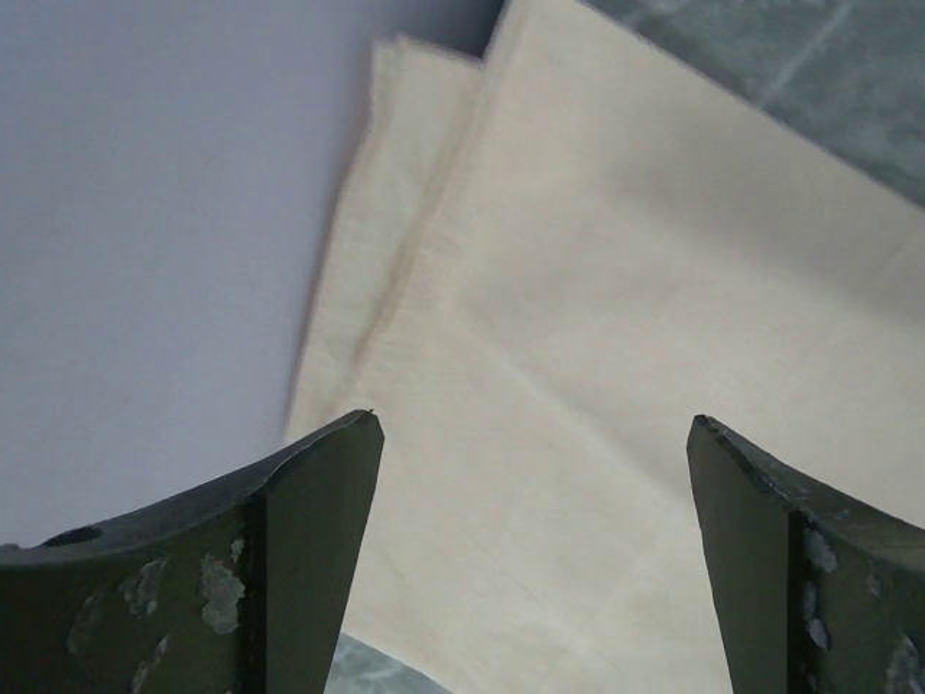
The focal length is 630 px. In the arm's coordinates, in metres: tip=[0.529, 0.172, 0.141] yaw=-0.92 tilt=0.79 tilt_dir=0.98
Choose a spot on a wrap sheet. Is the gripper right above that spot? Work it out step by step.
Wrap sheet: pixel (664, 271)
Where the gripper would land: (634, 353)
Error right in the picture ~ 0.012 m
Error up in the picture ~ 0.034 m
Picture right, in the arm's axes = (cos(yaw), sin(yaw)) = (cos(-0.92), sin(-0.92)) = (0.606, -0.796)
Picture up, in the arm's axes = (-sin(yaw), cos(yaw)) = (0.796, 0.606)
Move = error right * picture right + error up * picture up = 0.012 * (0.606, -0.796) + 0.034 * (0.796, 0.606) = (0.034, 0.011) m
New position = tip + move = (0.529, 0.172) + (0.034, 0.011) = (0.563, 0.183) m
Distance to move = sqrt(0.034**2 + 0.011**2) = 0.036 m
Lined up (within 0.02 m)? 0.036 >= 0.02, so no
